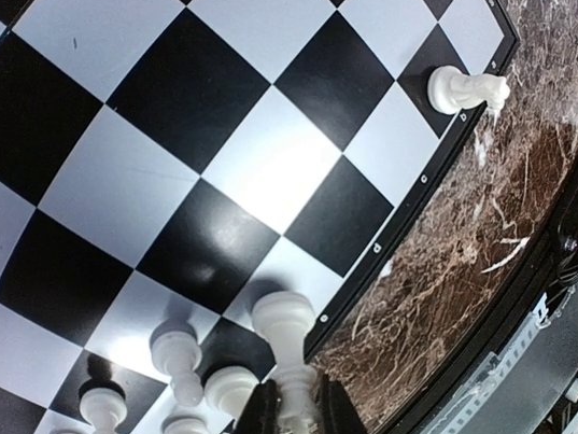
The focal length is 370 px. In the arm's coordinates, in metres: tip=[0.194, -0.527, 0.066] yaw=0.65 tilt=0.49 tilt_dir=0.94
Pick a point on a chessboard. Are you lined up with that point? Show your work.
Chessboard: pixel (199, 129)
Where the gripper would land: (257, 339)
Error right in the picture ≈ -0.013 m
Error up in the picture ≈ 0.070 m
Picture right, in the arm's axes = (cos(yaw), sin(yaw)) = (cos(0.65), sin(0.65)) = (0.796, 0.605)
Picture up, in the arm's axes = (-sin(yaw), cos(yaw)) = (-0.605, 0.796)
Move = error right · picture right + error up · picture up = -0.013 · (0.796, 0.605) + 0.070 · (-0.605, 0.796) = (-0.053, 0.048) m
New position = tip + move = (0.194, -0.527) + (-0.053, 0.048) = (0.141, -0.479) m
Length of the move = √((-0.053)² + 0.048²) = 0.072 m
Lined up (within 0.02 m)? 0.072 ≥ 0.02, so no
